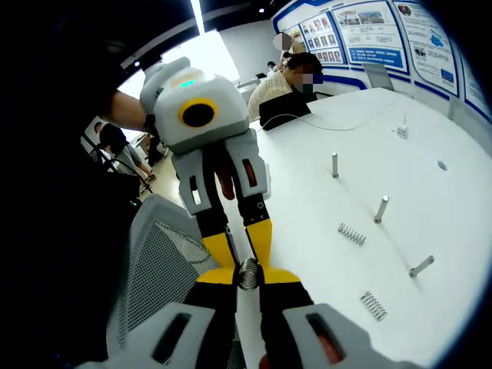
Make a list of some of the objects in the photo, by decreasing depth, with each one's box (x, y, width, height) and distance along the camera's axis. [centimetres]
1. black laptop: [259, 91, 52, 40], 56.8 cm
2. metal peg: [332, 152, 7, 26], 30.9 cm
3. gray mesh chair: [106, 194, 139, 175], 22.8 cm
4. metal peg: [374, 195, 15, 29], 20.4 cm

